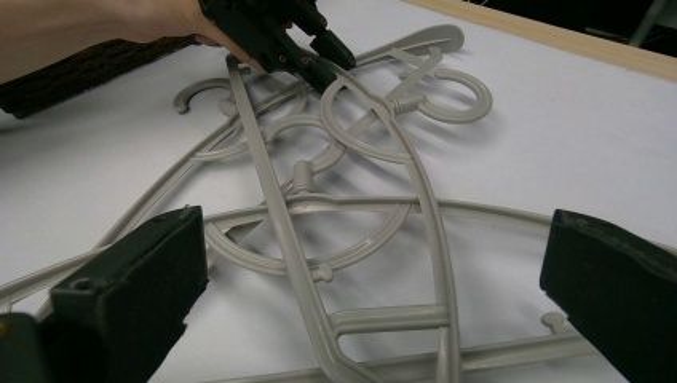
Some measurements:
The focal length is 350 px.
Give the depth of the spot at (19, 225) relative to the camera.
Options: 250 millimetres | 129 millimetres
250 millimetres
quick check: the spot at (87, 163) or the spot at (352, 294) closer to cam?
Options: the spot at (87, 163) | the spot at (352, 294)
the spot at (352, 294)
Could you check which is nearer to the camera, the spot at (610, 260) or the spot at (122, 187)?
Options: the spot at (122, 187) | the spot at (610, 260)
the spot at (610, 260)
